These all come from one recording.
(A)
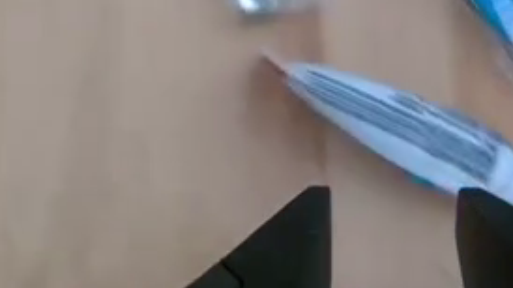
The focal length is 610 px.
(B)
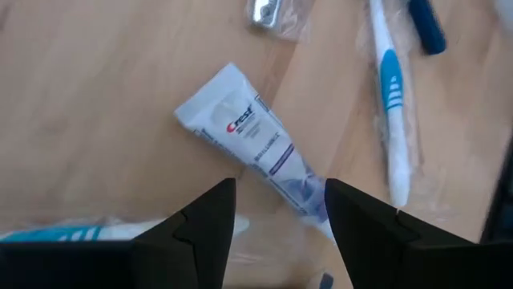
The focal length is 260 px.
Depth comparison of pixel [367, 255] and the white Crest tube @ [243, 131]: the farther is the white Crest tube @ [243, 131].
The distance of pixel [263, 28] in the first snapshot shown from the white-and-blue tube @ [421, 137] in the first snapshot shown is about 60 millimetres.
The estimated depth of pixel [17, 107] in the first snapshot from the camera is 174 millimetres.
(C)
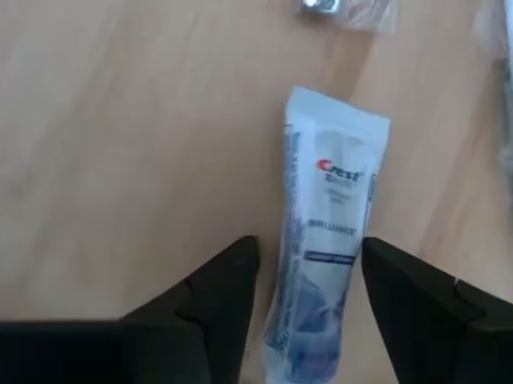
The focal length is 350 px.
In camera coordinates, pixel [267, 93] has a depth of 93 millimetres.
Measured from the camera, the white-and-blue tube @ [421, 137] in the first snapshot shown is 168 millimetres away.
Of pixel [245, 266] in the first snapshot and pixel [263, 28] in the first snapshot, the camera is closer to pixel [245, 266] in the first snapshot.
